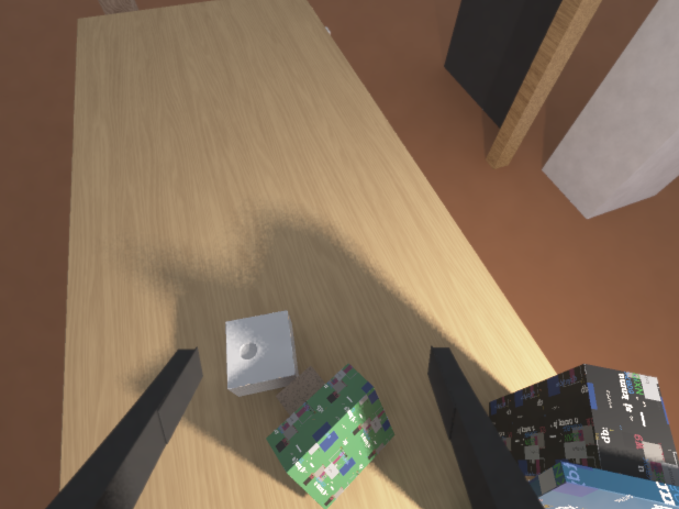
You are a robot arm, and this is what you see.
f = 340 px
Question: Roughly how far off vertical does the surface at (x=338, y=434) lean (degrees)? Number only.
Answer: 26

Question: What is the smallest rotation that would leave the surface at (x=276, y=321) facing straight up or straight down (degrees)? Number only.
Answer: 0

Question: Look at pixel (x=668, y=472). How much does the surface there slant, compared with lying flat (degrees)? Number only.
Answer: 0

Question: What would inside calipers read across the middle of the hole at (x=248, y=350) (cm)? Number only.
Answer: 2

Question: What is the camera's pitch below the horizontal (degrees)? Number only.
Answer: 59

